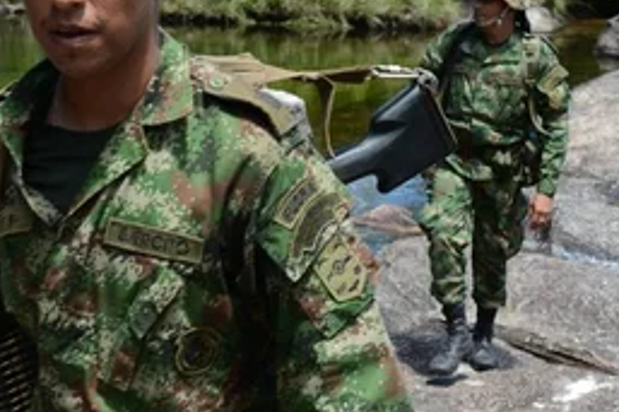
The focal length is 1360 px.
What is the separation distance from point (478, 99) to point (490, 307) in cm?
93

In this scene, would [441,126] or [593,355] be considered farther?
[593,355]

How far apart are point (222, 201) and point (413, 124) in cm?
139

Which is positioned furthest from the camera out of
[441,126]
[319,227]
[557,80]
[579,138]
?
[579,138]

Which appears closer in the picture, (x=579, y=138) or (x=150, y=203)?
(x=150, y=203)

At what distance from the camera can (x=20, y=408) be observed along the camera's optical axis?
239 cm

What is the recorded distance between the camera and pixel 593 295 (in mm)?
6916

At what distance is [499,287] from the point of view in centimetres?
617

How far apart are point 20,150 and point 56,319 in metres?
0.27

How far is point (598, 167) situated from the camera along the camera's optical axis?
1068 cm

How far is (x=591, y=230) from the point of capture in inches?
336

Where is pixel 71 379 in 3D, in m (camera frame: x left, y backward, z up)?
(0.37, -2.11, -0.27)

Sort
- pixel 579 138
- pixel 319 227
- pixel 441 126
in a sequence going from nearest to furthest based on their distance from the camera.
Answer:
pixel 319 227 → pixel 441 126 → pixel 579 138

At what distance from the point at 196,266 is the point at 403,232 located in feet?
24.2

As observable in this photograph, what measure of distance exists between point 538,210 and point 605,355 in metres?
0.92

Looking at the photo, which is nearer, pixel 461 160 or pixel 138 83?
pixel 138 83

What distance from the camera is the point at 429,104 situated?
3366mm

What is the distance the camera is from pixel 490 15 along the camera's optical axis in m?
5.77

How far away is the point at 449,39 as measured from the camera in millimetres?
6048

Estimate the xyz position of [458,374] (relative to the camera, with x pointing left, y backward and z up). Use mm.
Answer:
(-636, -5888, -723)

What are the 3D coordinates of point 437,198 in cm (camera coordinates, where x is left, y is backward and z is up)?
(-55, -593, 3)

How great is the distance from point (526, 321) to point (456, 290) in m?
0.98

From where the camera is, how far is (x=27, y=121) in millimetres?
2160
